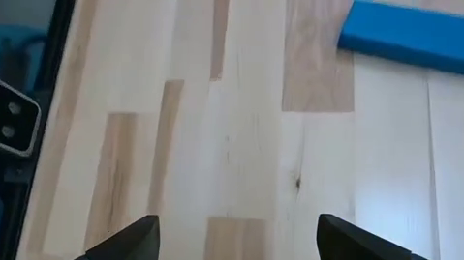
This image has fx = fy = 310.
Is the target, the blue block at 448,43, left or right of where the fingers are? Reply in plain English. To bring the tool in line with the blue block at 448,43, nudge it right.
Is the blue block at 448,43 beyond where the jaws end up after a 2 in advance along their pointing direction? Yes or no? Yes.
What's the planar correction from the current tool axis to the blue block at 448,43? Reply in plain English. The sideways and vertical offset from the gripper's axis to the blue block at 448,43 is 5.3 in right and 2.5 in up.
